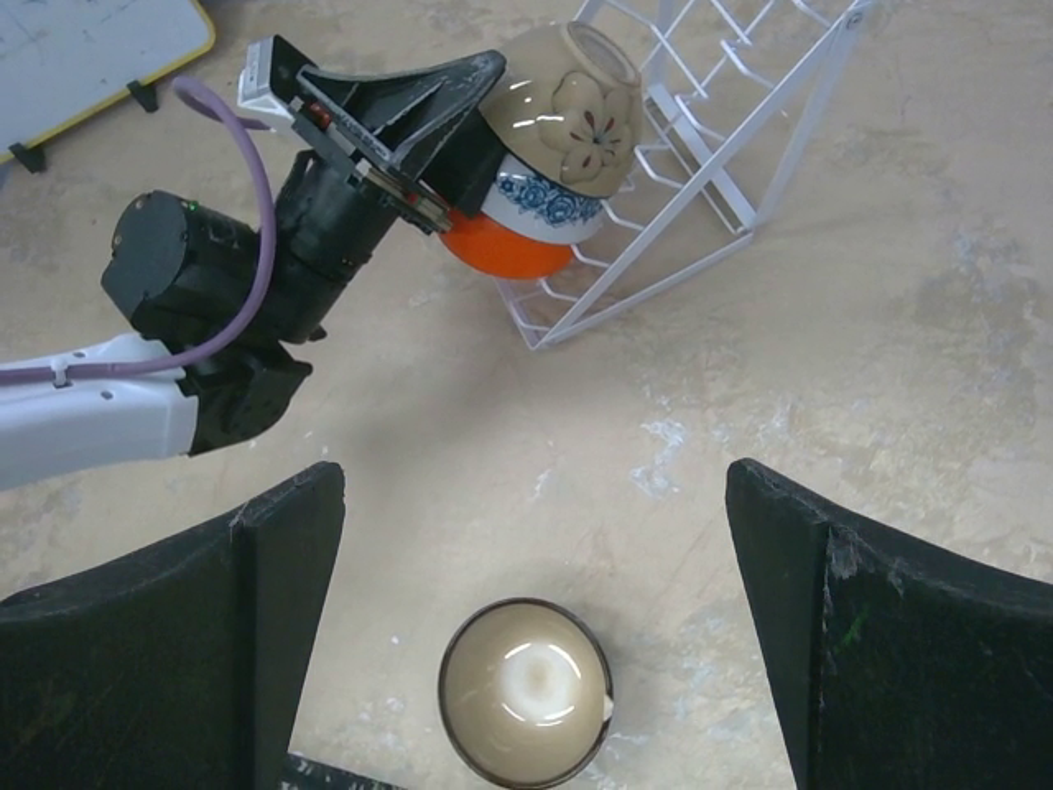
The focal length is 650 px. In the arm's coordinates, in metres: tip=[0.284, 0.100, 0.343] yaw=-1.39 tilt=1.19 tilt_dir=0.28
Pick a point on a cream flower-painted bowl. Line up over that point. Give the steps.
Cream flower-painted bowl: pixel (565, 107)
Where the gripper would land: (647, 555)
Error right in the image ≈ -0.018 m
Error up in the image ≈ 0.230 m
Image right, in the arm's axes = (cos(yaw), sin(yaw)) = (cos(-1.39), sin(-1.39)) = (0.180, -0.984)
Image up, in the arm's axes = (-sin(yaw), cos(yaw)) = (0.984, 0.180)
Move = error right × image right + error up × image up = -0.018 × (0.180, -0.984) + 0.230 × (0.984, 0.180) = (0.223, 0.059) m
New position = tip + move = (0.284, 0.100) + (0.223, 0.059) = (0.507, 0.159) m
Distance to move = √(0.223² + 0.059²) = 0.231 m
Lined up before the move (within 0.02 m)? 0.231 ≥ 0.02, so no
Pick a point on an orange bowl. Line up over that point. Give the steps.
Orange bowl: pixel (491, 247)
Where the gripper would land: (647, 555)
Error right in the image ≈ -0.081 m
Error up in the image ≈ 0.190 m
Image right, in the arm's axes = (cos(yaw), sin(yaw)) = (cos(-1.39), sin(-1.39)) = (0.180, -0.984)
Image up, in the arm's axes = (-sin(yaw), cos(yaw)) = (0.984, 0.180)
Move = error right × image right + error up × image up = -0.081 × (0.180, -0.984) + 0.190 × (0.984, 0.180) = (0.172, 0.114) m
New position = tip + move = (0.284, 0.100) + (0.172, 0.114) = (0.456, 0.214) m
Distance to move = √(0.172² + 0.114²) = 0.206 m
Lined up before the move (within 0.02 m)? 0.206 ≥ 0.02, so no
